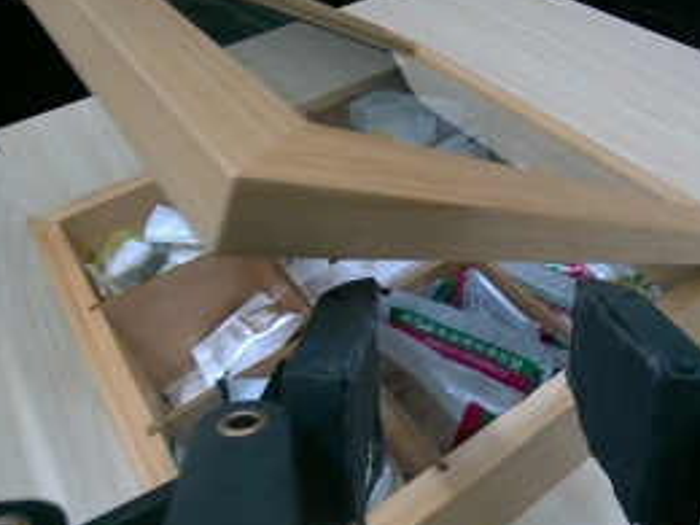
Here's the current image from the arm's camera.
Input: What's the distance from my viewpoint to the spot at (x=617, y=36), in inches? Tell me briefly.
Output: The distance from the camera to the spot at (x=617, y=36) is 20.2 inches.
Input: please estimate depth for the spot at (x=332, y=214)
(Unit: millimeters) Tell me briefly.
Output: Seen from the camera, the spot at (x=332, y=214) lies at a depth of 73 millimeters.
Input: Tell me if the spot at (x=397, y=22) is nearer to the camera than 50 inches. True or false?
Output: true
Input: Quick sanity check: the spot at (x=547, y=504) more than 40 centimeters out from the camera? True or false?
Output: false
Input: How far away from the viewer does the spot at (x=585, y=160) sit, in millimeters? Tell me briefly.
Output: The camera is separated from the spot at (x=585, y=160) by 272 millimeters.
